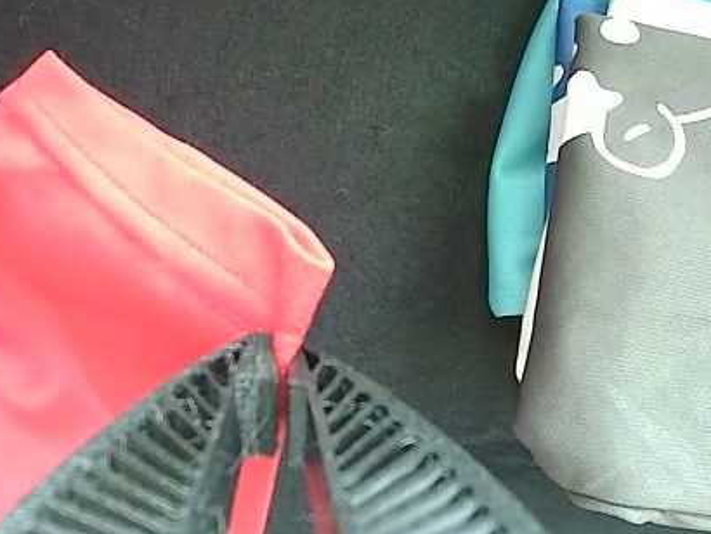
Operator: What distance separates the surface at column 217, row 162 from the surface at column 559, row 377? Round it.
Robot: About 0.14 metres, straight-line.
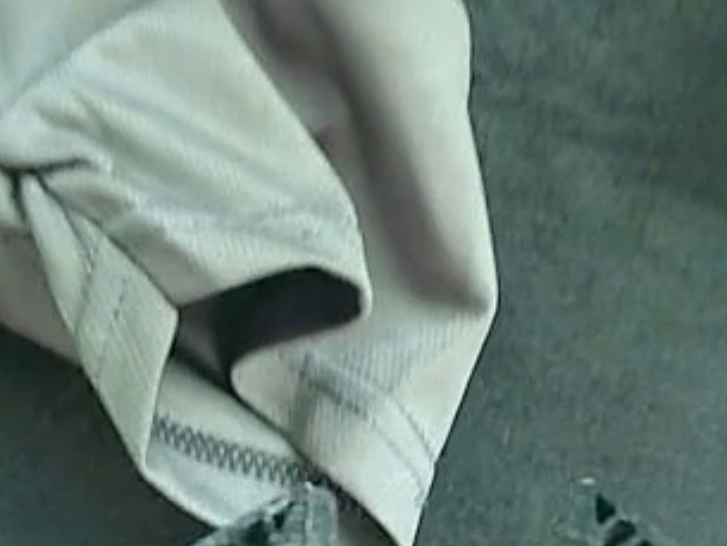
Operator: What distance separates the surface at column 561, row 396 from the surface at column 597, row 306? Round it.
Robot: About 0.02 metres, straight-line.
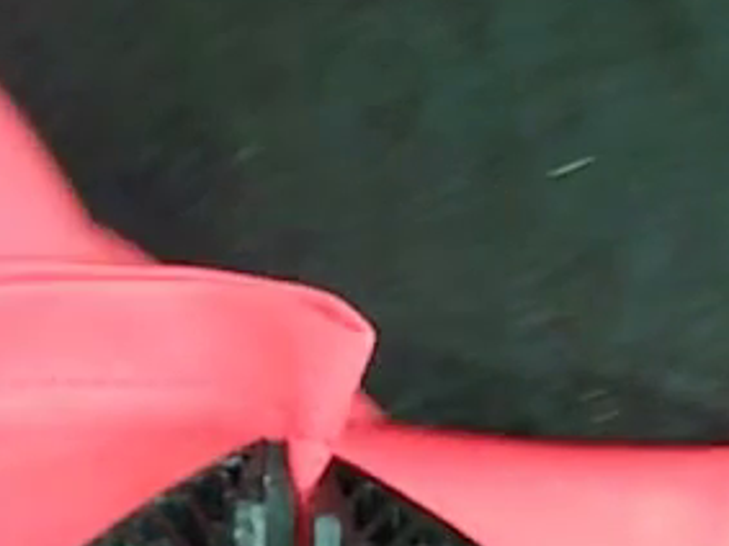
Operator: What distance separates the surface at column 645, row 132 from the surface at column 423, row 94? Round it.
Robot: About 0.03 metres, straight-line.
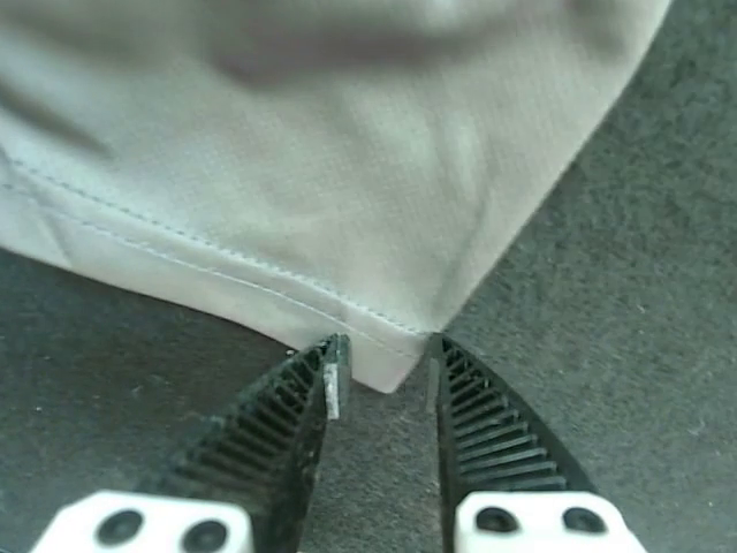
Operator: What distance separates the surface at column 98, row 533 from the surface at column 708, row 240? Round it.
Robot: About 0.13 metres, straight-line.
